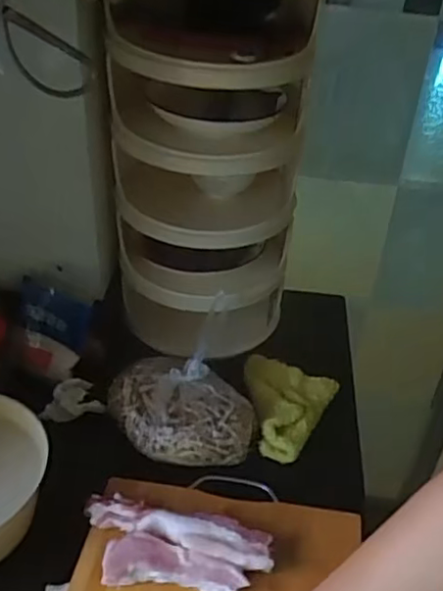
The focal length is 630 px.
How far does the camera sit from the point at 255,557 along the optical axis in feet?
2.02

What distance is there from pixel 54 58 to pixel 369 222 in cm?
73.8

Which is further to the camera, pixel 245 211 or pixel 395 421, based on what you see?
pixel 395 421

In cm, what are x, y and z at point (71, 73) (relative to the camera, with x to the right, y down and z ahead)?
(-13.6, -20.3, 59.8)

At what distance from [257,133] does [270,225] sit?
4.87 inches

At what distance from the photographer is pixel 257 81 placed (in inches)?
27.83

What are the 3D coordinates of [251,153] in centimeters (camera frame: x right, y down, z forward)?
(3.7, -16.8, 75.3)

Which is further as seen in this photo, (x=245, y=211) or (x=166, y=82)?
(x=245, y=211)

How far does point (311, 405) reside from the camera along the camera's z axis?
82.0cm

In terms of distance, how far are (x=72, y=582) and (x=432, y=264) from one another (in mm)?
854

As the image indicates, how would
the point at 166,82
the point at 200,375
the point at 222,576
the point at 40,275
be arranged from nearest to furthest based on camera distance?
the point at 222,576
the point at 166,82
the point at 200,375
the point at 40,275

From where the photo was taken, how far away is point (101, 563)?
63.7 cm

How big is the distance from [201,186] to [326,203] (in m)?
0.33

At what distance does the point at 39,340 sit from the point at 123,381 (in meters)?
0.15

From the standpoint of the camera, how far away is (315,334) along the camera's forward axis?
1352mm

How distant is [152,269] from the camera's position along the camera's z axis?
86.7cm

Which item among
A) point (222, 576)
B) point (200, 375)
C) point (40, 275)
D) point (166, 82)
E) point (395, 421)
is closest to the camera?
point (222, 576)

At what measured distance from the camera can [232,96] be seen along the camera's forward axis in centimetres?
70.9

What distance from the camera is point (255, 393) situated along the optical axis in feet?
2.86

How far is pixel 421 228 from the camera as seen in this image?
45.35 inches

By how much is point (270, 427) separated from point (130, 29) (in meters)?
0.50

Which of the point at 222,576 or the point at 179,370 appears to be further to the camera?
the point at 179,370

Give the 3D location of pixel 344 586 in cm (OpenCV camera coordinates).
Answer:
(9.1, 21.6, 45.1)
